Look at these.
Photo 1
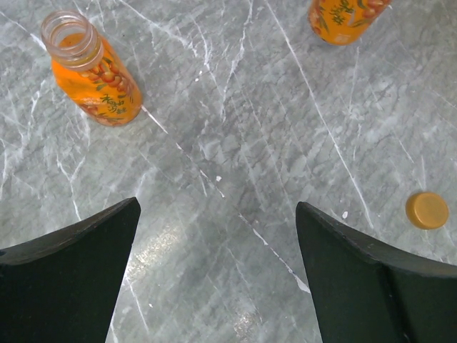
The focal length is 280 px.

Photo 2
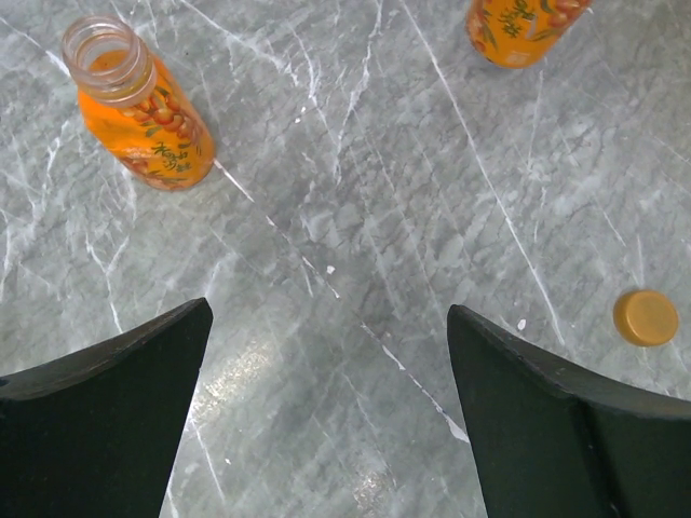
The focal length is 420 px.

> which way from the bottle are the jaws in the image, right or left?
right
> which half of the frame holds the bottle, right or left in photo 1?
left
